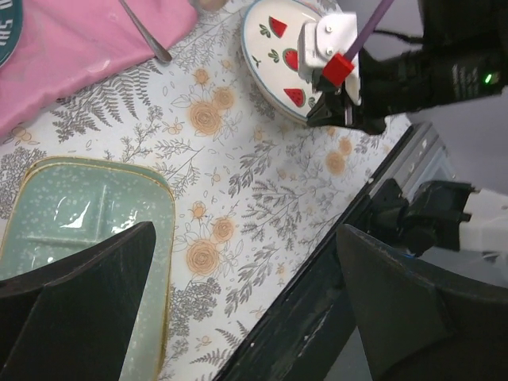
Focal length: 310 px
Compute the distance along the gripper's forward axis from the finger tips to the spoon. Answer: 283 millimeters
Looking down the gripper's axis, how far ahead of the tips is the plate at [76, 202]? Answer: 94 millimeters
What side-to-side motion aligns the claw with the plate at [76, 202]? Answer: 158 millimeters to the left
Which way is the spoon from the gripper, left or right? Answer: left
